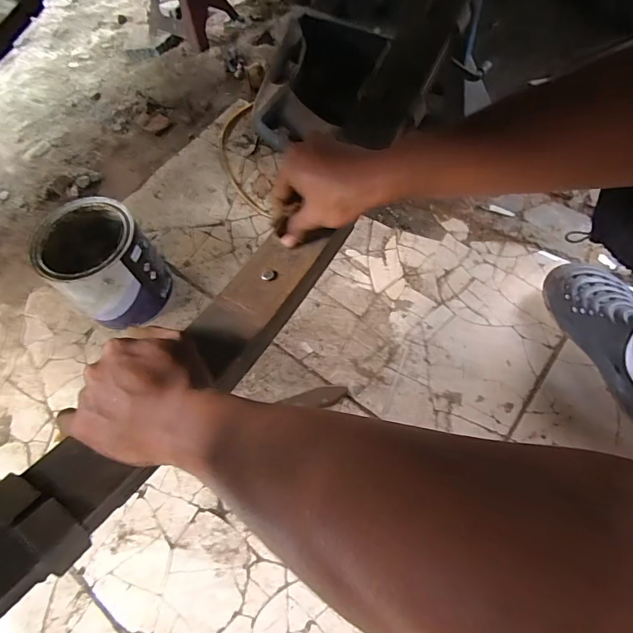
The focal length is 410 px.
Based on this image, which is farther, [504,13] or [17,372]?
[504,13]

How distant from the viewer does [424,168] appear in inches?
12.75

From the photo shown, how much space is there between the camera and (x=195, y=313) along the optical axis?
69.3 centimetres

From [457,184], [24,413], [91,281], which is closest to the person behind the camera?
[457,184]

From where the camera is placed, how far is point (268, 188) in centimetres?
80.1

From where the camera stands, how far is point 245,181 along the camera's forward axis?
810mm

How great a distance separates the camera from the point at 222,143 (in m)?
0.849

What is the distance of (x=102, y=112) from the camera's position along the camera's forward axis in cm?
90.9

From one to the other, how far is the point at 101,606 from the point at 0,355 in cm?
41.5

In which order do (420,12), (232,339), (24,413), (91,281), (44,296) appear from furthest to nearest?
(44,296) → (24,413) → (91,281) → (420,12) → (232,339)

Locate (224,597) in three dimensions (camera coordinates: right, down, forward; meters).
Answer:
(-0.114, 0.345, 0.507)

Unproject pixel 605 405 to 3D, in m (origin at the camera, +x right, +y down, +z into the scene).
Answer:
(0.392, 0.121, 0.560)

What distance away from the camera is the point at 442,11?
19.18 inches

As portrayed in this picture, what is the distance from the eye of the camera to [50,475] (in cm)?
28.9

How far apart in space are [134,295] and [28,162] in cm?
48.1

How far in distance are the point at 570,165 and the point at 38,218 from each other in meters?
0.867

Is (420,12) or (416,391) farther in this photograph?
(416,391)

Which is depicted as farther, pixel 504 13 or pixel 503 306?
pixel 504 13

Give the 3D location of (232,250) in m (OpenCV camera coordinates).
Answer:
(-0.151, -0.118, 0.744)

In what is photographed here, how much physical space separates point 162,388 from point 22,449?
18.08 inches

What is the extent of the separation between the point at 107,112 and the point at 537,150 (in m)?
0.927

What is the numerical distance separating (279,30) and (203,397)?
1.075 metres

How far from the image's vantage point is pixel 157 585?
0.515m
